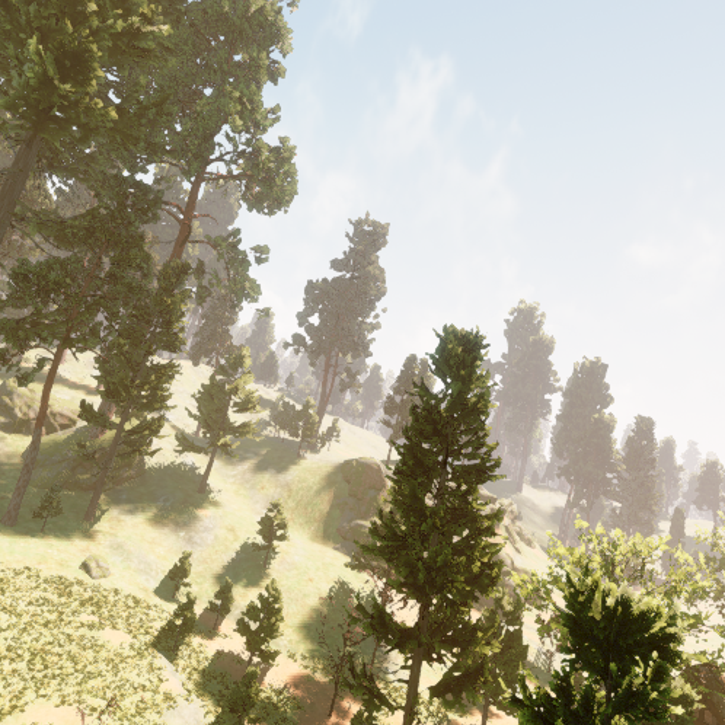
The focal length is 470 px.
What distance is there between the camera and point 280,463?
6310 centimetres

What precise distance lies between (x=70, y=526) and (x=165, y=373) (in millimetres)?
14700

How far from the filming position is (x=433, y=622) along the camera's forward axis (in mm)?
24905

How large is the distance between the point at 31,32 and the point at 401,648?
159ft

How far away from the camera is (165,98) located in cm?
3988

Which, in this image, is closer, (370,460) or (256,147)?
(256,147)

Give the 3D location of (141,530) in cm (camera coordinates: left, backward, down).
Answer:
(1997, -4138, 1526)

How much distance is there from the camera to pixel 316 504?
56.1 m

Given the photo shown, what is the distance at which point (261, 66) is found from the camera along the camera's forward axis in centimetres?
4458

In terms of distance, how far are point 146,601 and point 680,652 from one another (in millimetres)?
32910

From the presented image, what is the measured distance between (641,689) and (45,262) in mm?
41670

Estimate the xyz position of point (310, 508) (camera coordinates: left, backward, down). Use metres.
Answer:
(6.29, -55.63, 17.68)

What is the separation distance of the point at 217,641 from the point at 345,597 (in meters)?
12.6

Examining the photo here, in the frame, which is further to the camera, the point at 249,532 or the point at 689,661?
the point at 249,532

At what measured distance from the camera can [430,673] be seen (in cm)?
3563

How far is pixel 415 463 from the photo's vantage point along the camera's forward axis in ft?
77.1

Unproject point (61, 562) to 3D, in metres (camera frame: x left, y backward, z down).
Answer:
(21.54, -32.59, 14.37)

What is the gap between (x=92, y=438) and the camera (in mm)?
45900

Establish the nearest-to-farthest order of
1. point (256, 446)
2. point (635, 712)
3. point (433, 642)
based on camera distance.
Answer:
point (635, 712) → point (433, 642) → point (256, 446)

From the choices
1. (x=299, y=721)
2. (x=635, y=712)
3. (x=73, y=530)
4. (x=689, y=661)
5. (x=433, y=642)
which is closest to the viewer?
(x=635, y=712)

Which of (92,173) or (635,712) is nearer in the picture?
(635,712)

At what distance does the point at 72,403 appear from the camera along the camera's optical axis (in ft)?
174

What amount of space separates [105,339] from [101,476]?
12.2m
